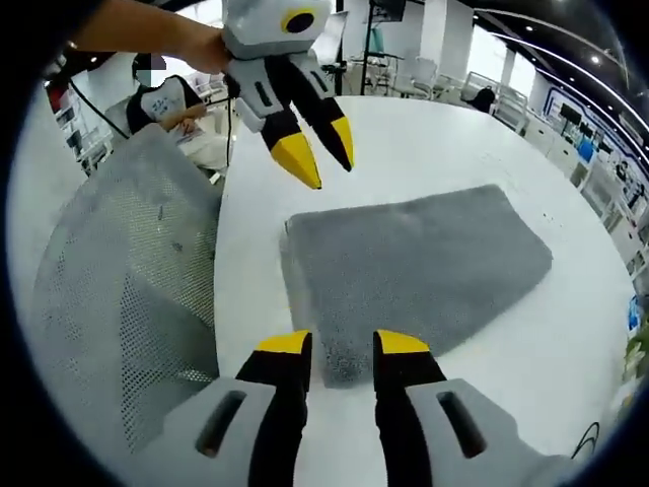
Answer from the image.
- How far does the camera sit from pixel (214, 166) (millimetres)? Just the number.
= 812
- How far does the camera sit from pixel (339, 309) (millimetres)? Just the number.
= 194
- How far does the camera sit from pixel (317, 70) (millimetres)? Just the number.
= 162
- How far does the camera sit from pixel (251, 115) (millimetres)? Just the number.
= 138
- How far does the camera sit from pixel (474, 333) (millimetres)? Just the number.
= 172
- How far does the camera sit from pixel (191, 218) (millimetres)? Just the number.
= 237
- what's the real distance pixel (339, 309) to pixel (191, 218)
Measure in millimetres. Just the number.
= 220
